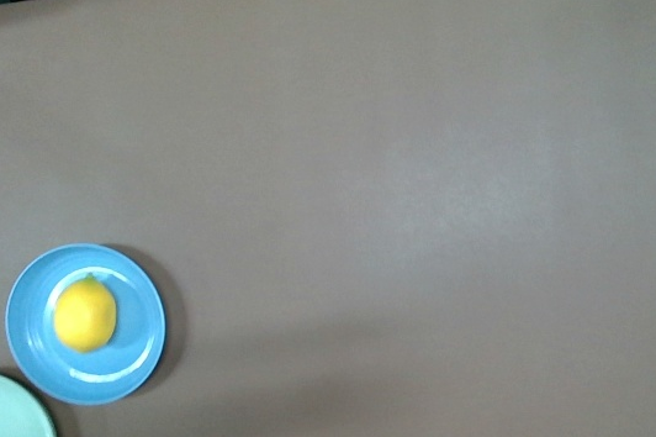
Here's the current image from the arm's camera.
If told to leave out the wider object, which of the lemon or the blue plate at (100, 375) would you keep?
=> the lemon
Someone mistakenly called the smaller of these two the bigger one. Which did they call bigger, the lemon or the blue plate at (100, 375)?
=> the lemon
The lemon sits toward which compass direction, east or west, if this photo was taken with the camera level and looking south?
=> east
